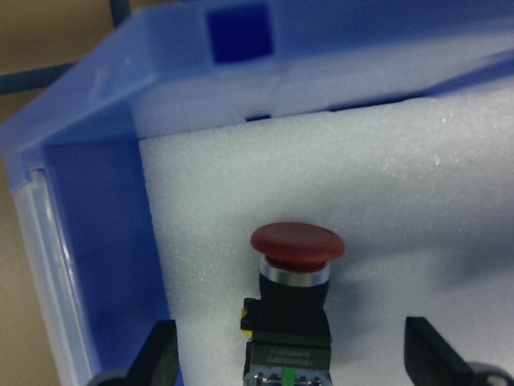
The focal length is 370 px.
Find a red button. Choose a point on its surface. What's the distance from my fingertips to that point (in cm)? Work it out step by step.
Where the fingertips would meet: pixel (288, 328), depth ~ 16.0 cm
Red button: pixel (295, 247), depth ~ 14.0 cm
Ahead = object depth - fingertip depth = 14.0 - 16.0 = -2.0 cm
Right of the fingertips ~ 0.1 cm
Down from the fingertips ~ -3.8 cm
Straight-line distance = sqrt(ahead**2 + right**2 + down**2) = sqrt((-2.0)**2 + 0.1**2 + (-3.8)**2) = 4.3 cm
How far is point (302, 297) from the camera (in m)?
0.148
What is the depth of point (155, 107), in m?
0.090
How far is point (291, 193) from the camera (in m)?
0.173
